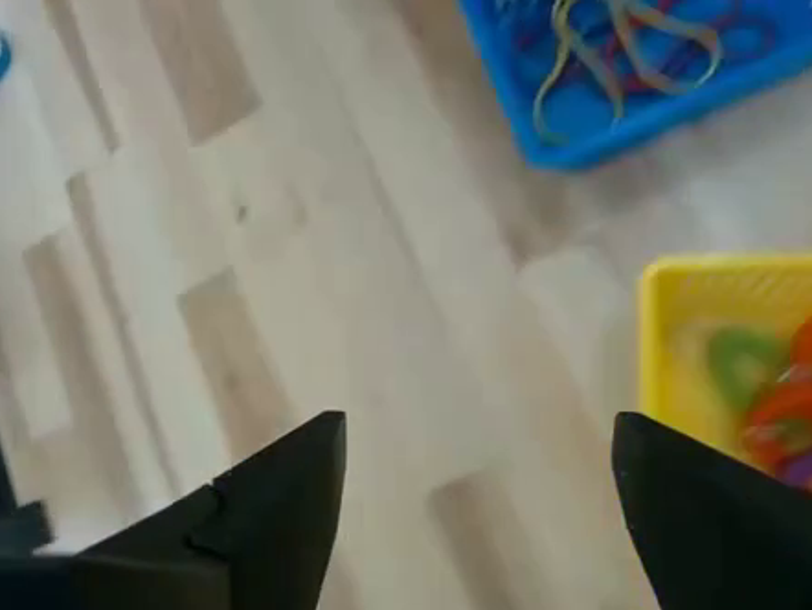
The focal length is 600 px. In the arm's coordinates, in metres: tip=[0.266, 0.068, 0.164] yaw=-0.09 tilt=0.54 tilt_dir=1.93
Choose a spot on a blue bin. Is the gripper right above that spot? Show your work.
Blue bin: at (599, 136)
Spot straight below the gripper: (541, 416)
Gap right in the image: about 0.028 m
Gap up in the image: about 0.106 m
Image right, in the arm's axes = (cos(yaw), sin(yaw)) = (cos(-0.09), sin(-0.09)) = (0.996, -0.090)
Image up, in the arm's axes = (-sin(yaw), cos(yaw)) = (0.090, 0.996)
Move = gap right * image right + gap up * image up = 0.028 * (0.996, -0.090) + 0.106 * (0.090, 0.996) = (0.037, 0.103) m
New position = tip + move = (0.266, 0.068) + (0.037, 0.103) = (0.303, 0.171) m
Length of the move = sqrt(0.037^2 + 0.103^2) = 0.109 m
Lined up (within 0.02 m)? 0.109 >= 0.02, so no
